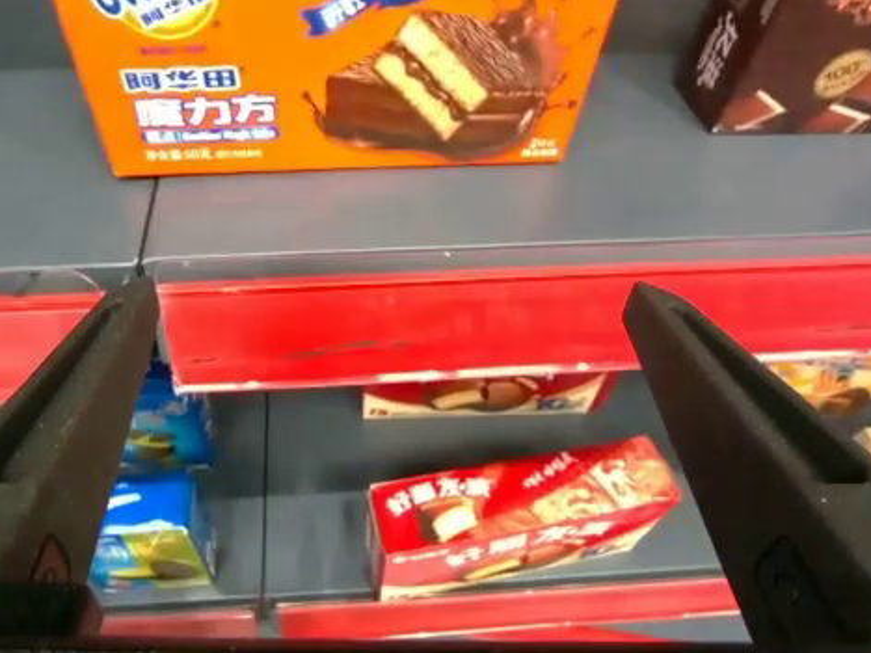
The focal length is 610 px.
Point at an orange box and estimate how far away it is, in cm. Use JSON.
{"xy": [337, 67], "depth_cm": 21.2}
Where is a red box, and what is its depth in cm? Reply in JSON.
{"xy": [523, 514], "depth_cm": 44.8}
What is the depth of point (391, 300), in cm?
21.5
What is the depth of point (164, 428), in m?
0.52
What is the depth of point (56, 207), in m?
0.23
